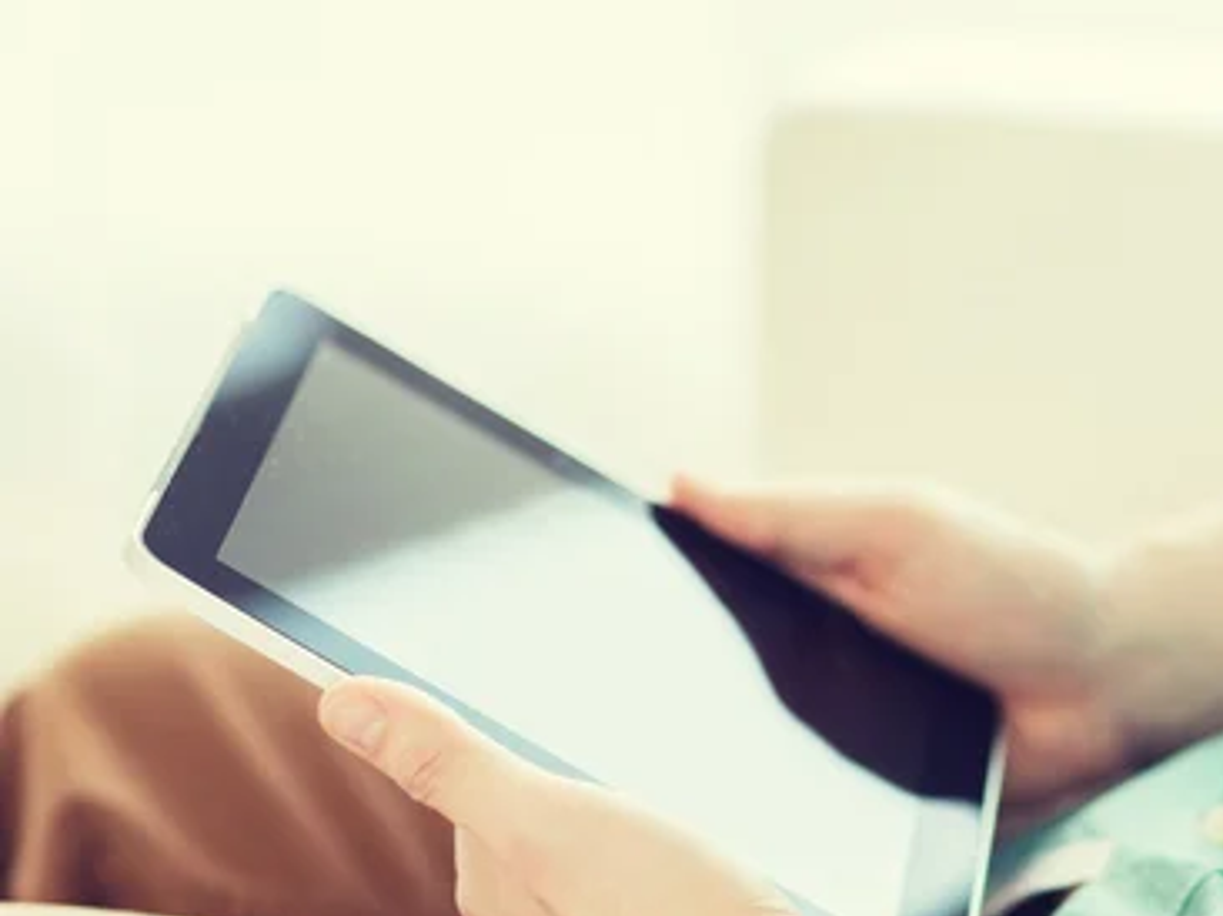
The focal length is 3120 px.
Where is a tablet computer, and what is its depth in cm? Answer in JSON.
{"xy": [579, 630], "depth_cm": 75.4}
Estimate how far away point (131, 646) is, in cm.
80.3
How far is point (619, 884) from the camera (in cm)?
66.2
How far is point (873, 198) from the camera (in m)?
1.11
